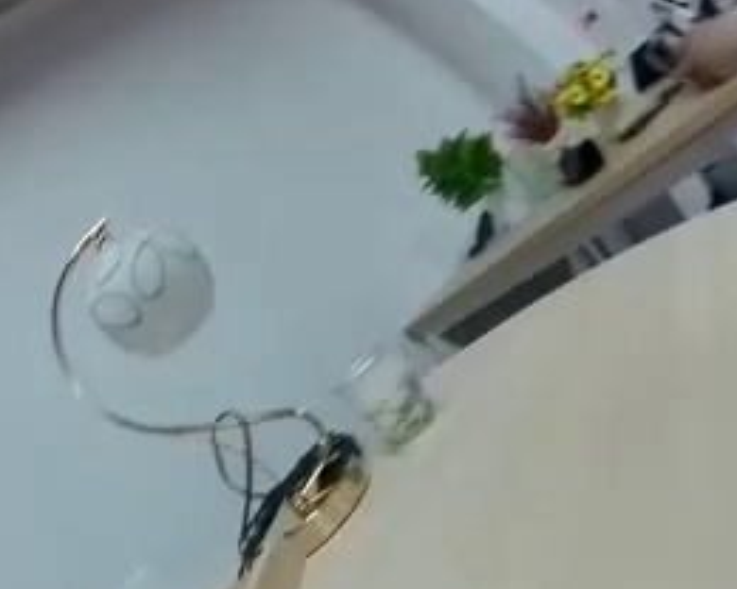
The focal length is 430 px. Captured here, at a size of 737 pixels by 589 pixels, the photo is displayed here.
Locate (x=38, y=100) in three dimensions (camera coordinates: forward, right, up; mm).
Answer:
(1320, -1122, 824)

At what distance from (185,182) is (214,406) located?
2.477 feet

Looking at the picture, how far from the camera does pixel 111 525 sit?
84.3 cm

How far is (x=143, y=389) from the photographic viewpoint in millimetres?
1029

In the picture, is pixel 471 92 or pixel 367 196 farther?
pixel 471 92

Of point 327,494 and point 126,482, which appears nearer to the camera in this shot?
point 327,494

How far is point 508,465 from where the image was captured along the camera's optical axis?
265 mm

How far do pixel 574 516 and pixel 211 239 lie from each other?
1284mm

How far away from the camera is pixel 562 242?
2.859ft

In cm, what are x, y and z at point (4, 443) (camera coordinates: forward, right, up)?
(80.8, -94.6, -34.0)

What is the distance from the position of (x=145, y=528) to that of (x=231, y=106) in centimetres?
149.4

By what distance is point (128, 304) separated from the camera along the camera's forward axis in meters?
0.374

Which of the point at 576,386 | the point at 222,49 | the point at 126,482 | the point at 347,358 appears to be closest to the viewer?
the point at 576,386

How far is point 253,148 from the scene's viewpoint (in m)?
1.527

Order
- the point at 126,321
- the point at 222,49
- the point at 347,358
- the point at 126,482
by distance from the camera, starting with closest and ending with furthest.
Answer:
the point at 126,321, the point at 126,482, the point at 347,358, the point at 222,49

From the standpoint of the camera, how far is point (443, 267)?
1591mm

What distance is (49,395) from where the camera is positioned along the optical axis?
916 mm

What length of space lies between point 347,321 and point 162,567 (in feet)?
2.948

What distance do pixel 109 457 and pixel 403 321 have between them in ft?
3.214

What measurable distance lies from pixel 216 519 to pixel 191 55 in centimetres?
176.4

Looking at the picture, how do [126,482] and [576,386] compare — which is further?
[126,482]

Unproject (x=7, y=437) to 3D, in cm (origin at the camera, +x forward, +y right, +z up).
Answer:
(81.8, -94.0, -32.6)

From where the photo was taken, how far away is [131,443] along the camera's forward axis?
957mm
